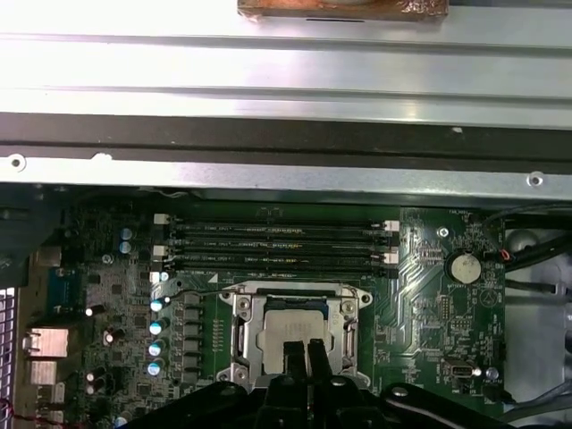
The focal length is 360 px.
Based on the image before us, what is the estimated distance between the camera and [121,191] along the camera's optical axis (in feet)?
0.686

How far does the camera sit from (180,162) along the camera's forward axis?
3.65 inches

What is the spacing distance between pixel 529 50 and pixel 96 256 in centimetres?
35.2

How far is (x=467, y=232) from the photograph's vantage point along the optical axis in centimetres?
24.2

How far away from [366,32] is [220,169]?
231 mm

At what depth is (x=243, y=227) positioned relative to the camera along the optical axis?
24.0cm

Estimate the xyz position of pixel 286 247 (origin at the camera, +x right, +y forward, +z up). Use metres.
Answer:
(0.001, 0.239, -0.019)

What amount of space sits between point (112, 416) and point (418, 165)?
252 mm

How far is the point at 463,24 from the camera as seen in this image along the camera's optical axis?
268mm

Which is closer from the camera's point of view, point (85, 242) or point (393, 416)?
point (393, 416)

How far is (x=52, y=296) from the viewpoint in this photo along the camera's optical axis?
23.0 centimetres

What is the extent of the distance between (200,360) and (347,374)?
98 mm

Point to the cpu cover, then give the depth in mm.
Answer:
(244, 325), 233 mm

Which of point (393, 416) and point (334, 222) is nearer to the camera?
point (393, 416)

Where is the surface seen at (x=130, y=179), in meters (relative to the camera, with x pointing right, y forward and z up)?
(-0.041, 0.093, 0.010)

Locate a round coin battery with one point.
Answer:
(464, 265)

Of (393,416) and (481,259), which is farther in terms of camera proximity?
(481,259)

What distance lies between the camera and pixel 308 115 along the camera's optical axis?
0.269 m

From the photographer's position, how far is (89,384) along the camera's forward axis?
228mm
